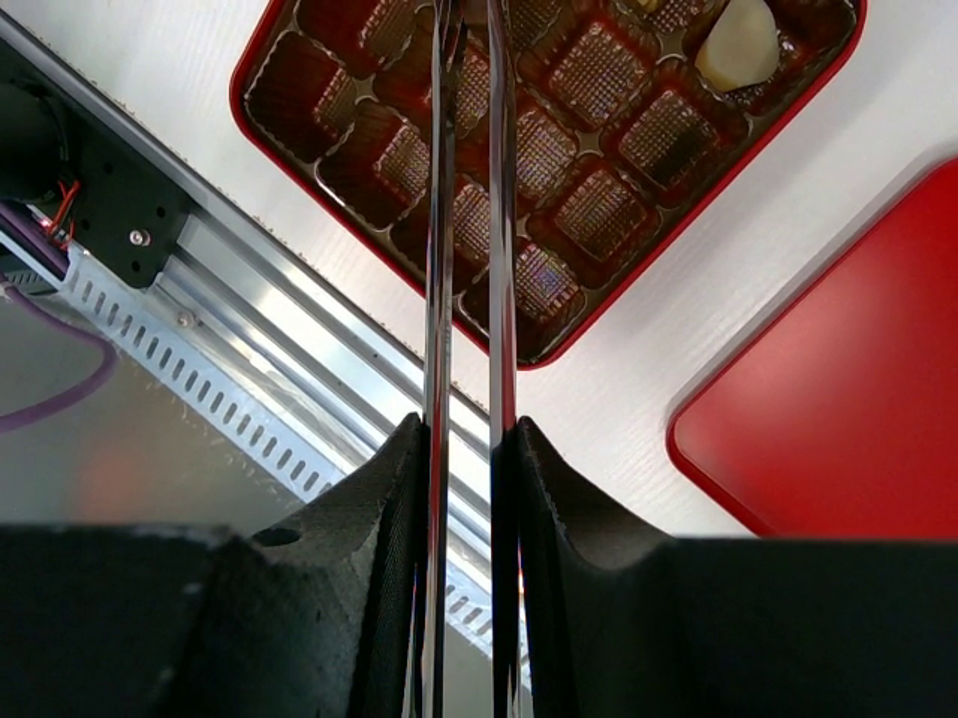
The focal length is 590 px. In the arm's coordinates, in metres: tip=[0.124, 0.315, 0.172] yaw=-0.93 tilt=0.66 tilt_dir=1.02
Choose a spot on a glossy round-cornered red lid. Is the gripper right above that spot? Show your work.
Glossy round-cornered red lid: pixel (824, 434)
Going straight down, the gripper lands at: (548, 334)
Error right in the picture: about 0.127 m
Error up in the picture: about -0.051 m
Picture right, in the arm's axes = (cos(yaw), sin(yaw)) = (cos(-0.93), sin(-0.93)) = (0.598, -0.802)
Picture up, in the arm's axes = (-sin(yaw), cos(yaw)) = (0.802, 0.598)
Move = error right * picture right + error up * picture up = 0.127 * (0.598, -0.802) + (-0.051) * (0.802, 0.598) = (0.035, -0.132) m
Target = tip + move = (0.124, 0.315) + (0.035, -0.132) = (0.159, 0.183) m
Length of the move = sqrt(0.035^2 + (-0.132)^2) = 0.137 m
Lined up (within 0.02 m)? 0.137 >= 0.02, so no
